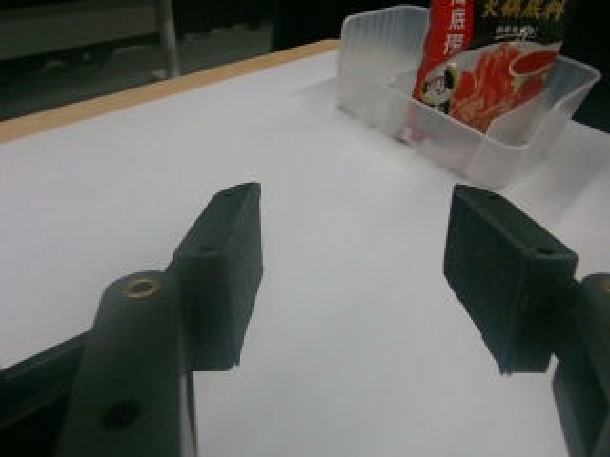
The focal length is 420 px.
Tell me the distance from the viewpoint to the spot at pixel (50, 275). Report lengths in mm. Leave out the unit.
Answer:
273
So how far away from us is the spot at pixel (479, 164) in this picture? Report lengths in mm. Leave out the unit.
Answer:
374
what depth is the spot at pixel (361, 58) at
Report lengths in mm. Leave out the unit.
Answer:
476
